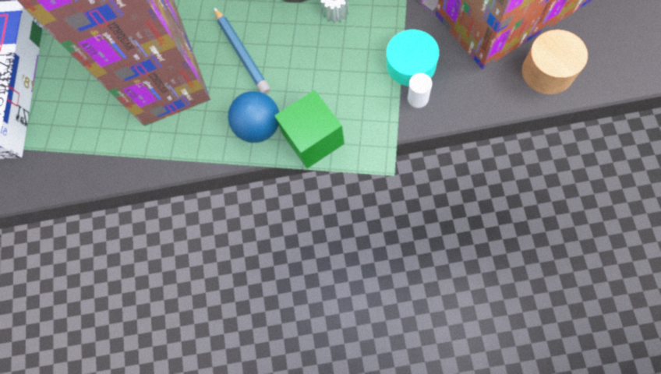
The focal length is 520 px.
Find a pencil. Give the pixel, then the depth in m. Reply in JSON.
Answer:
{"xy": [242, 53], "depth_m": 0.433}

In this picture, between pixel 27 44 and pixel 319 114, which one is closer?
pixel 319 114

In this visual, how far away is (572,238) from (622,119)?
358mm

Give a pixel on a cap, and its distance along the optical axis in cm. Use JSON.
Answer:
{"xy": [419, 90], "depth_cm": 39.2}

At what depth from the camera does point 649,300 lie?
48.67 inches

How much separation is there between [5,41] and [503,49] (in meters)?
0.403

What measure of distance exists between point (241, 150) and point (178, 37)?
0.097 m

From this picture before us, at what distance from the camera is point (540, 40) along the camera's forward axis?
0.395 m

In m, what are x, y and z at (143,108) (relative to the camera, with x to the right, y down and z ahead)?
(-0.146, -0.061, 0.405)

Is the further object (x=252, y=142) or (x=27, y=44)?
(x=27, y=44)

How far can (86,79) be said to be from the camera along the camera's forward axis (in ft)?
1.466

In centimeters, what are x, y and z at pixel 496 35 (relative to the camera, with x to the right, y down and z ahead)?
(11.9, -10.9, 37.5)

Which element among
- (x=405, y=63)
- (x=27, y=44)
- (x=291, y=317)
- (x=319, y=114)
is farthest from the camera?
(x=291, y=317)

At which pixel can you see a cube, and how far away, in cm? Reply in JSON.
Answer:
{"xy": [310, 128], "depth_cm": 37.8}

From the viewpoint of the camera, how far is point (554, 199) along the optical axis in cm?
132.6

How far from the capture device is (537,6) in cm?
37.4

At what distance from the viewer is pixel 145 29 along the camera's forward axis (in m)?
0.330

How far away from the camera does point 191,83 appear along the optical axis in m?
0.400

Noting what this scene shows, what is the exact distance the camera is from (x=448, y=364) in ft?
4.030

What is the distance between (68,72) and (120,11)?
175 mm
